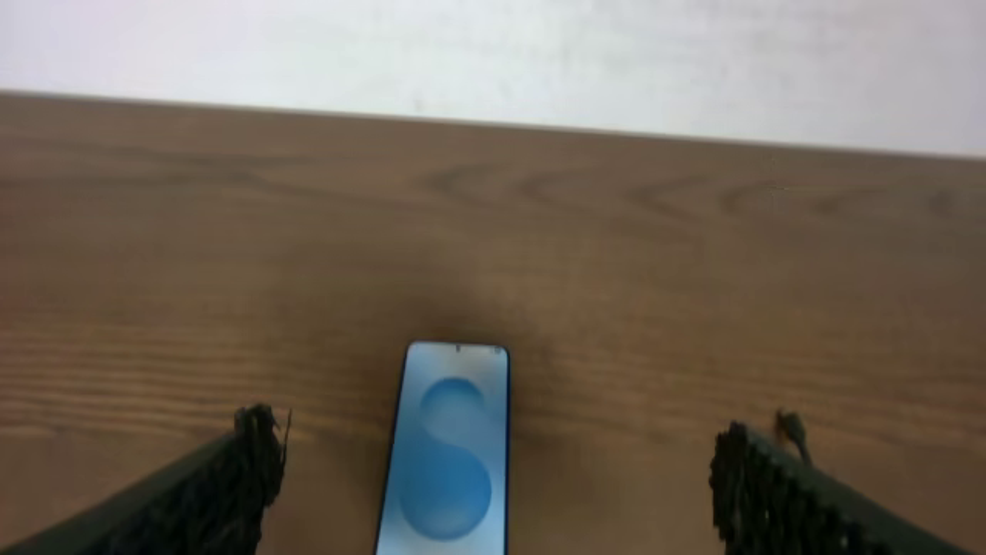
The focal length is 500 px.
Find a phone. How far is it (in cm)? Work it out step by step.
Position in the image: (442, 514)
Endpoints: (392, 448), (507, 450)
Size in the image = √((507 − 392)² + (450 − 448)²) = 115 px
Physical size ≈ 7.3 cm
Depth = focal length × physical size ÷ size in the image = 500 × 7.3 ÷ 115 = 31.7 cm
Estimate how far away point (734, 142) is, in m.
0.572
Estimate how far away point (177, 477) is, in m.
0.074
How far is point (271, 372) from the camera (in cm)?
34.4
